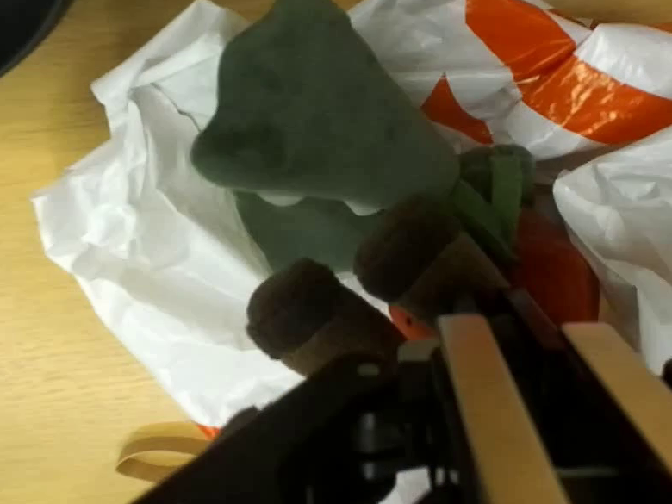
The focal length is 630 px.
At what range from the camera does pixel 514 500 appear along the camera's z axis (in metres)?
0.076

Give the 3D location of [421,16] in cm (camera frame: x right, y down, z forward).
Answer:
(3.1, -8.5, 22.6)

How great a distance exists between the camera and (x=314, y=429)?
0.101 meters

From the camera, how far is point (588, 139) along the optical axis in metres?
0.219

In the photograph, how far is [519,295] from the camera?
6.12 inches

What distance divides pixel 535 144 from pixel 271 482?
0.176 metres

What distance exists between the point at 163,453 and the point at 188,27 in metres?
0.252

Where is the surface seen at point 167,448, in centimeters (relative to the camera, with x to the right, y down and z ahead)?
(-9.6, 11.3, 37.1)

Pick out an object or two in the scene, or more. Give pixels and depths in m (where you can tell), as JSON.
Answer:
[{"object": "brown plush toy", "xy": [327, 319]}, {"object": "green plush", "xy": [327, 111], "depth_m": 0.192}, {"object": "loose rubber band", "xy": [159, 452]}]

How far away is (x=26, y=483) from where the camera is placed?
0.403m

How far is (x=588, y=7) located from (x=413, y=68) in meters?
0.087

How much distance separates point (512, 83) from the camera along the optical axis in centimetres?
22.4

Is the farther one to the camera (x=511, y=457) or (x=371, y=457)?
(x=371, y=457)

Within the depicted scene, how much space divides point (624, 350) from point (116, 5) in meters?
0.246

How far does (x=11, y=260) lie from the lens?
33.1 centimetres

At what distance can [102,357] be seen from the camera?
0.356 meters

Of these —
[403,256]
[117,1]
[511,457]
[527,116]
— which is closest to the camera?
[511,457]

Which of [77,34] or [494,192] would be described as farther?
[77,34]
